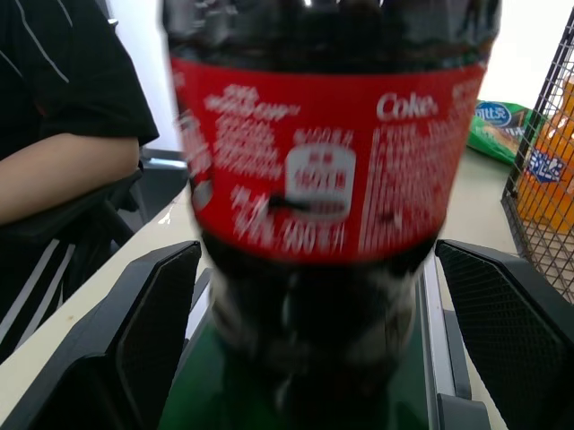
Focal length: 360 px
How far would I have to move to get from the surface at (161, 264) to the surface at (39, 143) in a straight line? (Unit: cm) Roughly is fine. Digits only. 50
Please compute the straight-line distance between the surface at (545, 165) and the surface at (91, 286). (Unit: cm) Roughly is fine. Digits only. 35
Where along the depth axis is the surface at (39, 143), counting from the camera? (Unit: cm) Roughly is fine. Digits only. 46
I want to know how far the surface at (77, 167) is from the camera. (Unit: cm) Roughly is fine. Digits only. 48
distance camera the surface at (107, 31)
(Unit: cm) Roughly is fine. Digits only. 50
